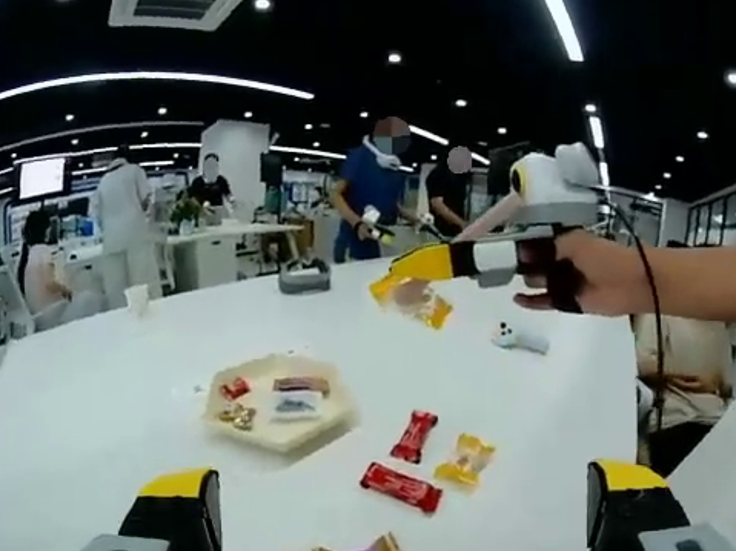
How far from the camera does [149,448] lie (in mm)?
300

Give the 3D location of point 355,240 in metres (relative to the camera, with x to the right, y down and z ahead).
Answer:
(-0.067, -0.189, 1.736)

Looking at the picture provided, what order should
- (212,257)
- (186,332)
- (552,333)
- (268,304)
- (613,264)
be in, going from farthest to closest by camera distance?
1. (212,257)
2. (268,304)
3. (552,333)
4. (186,332)
5. (613,264)

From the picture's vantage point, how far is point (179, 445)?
318 mm

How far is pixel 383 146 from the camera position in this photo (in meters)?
1.725

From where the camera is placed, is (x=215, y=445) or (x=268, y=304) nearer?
(x=215, y=445)

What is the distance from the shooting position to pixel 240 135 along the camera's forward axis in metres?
5.272

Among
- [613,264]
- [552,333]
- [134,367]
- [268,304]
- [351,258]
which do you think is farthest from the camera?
[351,258]

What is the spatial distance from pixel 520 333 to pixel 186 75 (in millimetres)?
4176

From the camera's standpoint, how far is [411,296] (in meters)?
0.269

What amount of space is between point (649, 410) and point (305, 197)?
5.931 metres

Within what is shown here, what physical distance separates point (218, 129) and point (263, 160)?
240.2 cm

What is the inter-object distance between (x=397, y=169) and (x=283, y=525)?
1745mm

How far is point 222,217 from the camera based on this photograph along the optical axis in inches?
141.33

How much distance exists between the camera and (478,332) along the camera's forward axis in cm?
73.9

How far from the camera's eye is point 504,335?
0.659m

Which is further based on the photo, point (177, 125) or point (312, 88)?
point (177, 125)

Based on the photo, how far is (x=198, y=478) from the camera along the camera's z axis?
0.260 feet

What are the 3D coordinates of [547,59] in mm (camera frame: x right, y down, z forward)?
(1779, -2383, 2486)

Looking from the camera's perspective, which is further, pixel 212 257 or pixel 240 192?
pixel 240 192

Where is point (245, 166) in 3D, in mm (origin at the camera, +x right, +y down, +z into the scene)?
(-2233, -2015, 5398)

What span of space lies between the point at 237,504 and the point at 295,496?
64 mm

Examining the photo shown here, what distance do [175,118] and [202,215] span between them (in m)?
2.964
